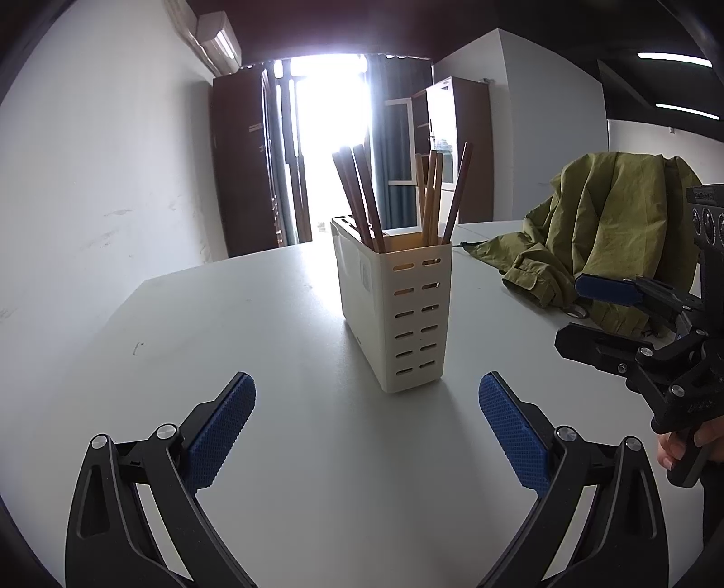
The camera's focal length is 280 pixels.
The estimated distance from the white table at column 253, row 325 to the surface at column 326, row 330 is 13.5 centimeters.
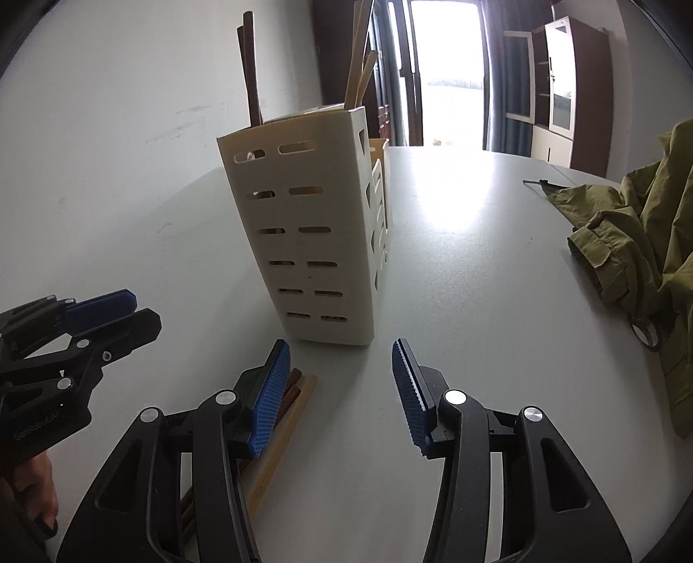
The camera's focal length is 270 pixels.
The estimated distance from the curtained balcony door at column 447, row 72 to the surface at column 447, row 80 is 10.1 centimeters.
